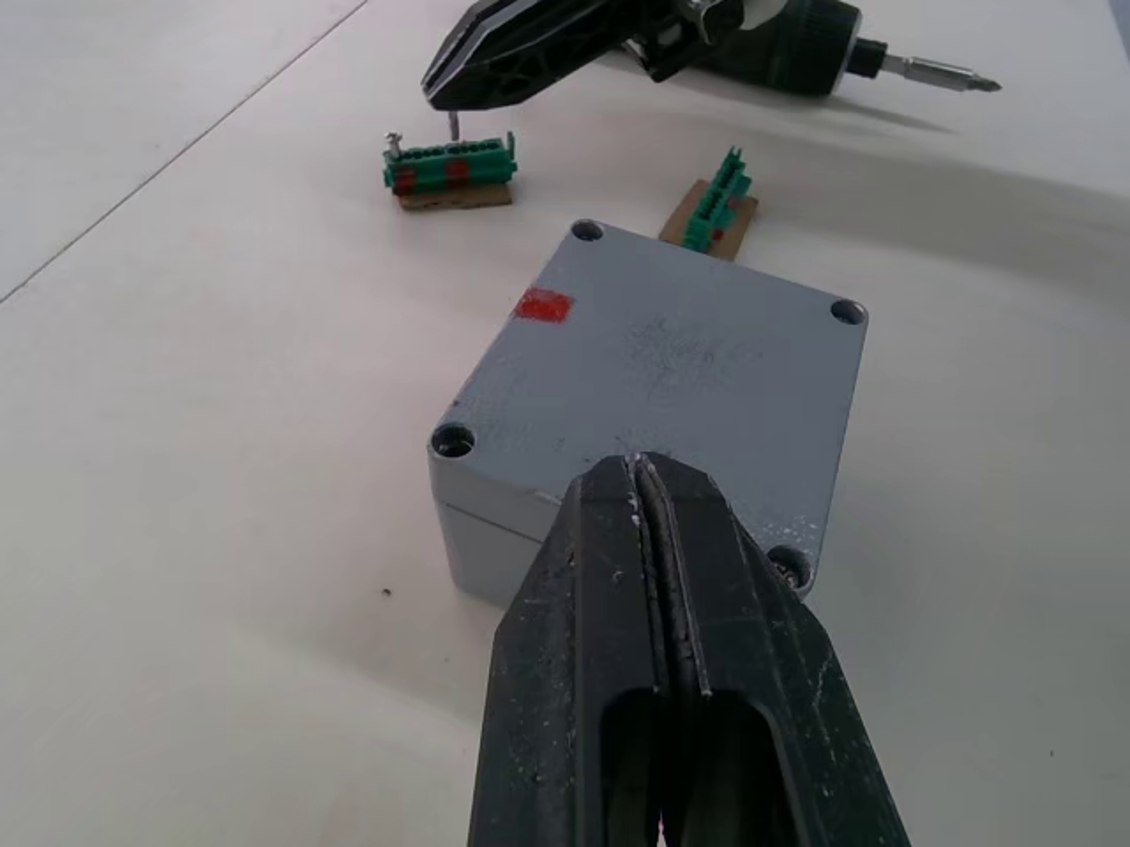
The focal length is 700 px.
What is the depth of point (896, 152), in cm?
27.0
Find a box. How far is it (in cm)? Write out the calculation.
Position in the image: (654, 397)
Edge pixels: (456, 395), (835, 472)
Size in the image = √((835 − 456)² + (472 − 395)²) = 387 px
True size ≈ 6.6 cm
Depth = focal length × true size / size in the image = 700 × 6.6 / 387 = 11.9 cm
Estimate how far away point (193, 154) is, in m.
0.24
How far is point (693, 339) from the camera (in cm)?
13.5
